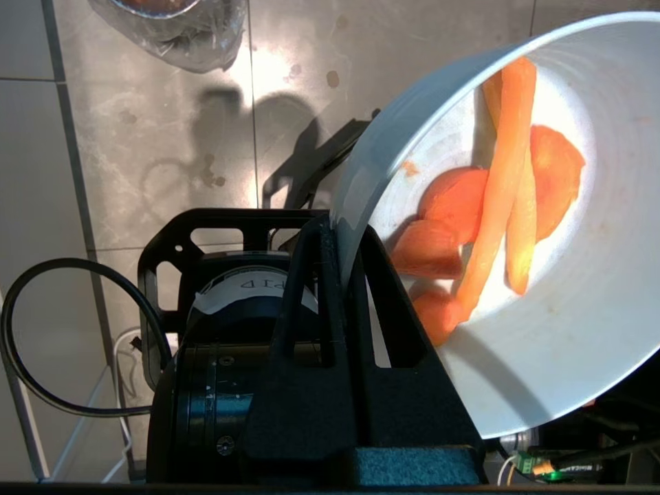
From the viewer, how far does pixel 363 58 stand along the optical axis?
0.938m

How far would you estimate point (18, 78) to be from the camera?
0.623 m

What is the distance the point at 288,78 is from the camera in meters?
0.923

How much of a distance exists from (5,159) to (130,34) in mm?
269

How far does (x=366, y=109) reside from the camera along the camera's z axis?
97.1 cm

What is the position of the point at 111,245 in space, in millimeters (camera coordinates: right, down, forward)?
(-483, -4, 954)

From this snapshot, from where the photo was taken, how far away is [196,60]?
2.344ft

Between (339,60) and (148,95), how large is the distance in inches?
15.58

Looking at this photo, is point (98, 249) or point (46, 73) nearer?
point (46, 73)

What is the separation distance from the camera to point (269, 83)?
91.9cm

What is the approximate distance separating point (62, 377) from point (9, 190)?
33.3 centimetres

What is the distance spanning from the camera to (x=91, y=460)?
82.7cm

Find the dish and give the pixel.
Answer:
[614, 288]

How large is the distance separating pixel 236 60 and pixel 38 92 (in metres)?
0.370

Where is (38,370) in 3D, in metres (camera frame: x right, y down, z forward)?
(-0.450, 0.191, 0.654)

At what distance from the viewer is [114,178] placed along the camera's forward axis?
0.913 metres

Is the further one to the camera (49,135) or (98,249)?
(98,249)
